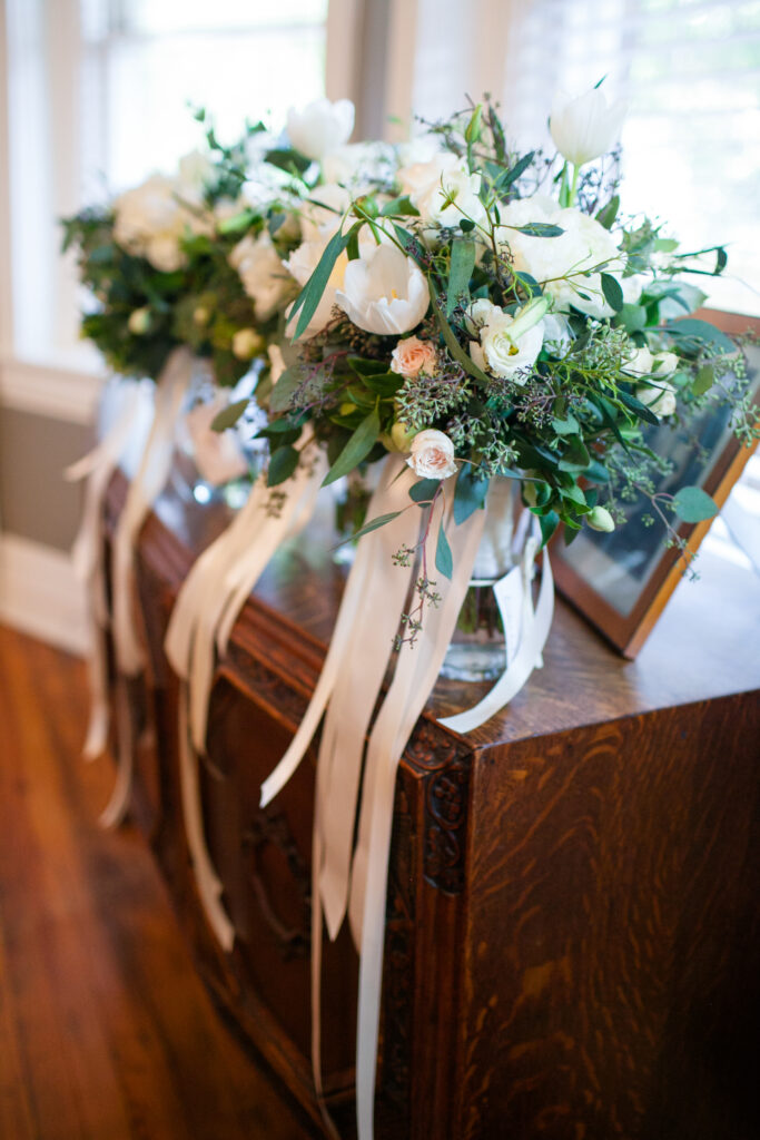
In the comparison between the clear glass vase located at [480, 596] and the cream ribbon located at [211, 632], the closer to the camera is the clear glass vase.
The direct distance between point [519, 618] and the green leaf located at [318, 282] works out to 12.2 in.
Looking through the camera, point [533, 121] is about 65.5 in away.
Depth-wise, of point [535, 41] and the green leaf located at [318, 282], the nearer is the green leaf located at [318, 282].
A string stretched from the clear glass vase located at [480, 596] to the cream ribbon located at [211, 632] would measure 12.1 in.
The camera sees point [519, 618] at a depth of 43.4 in.
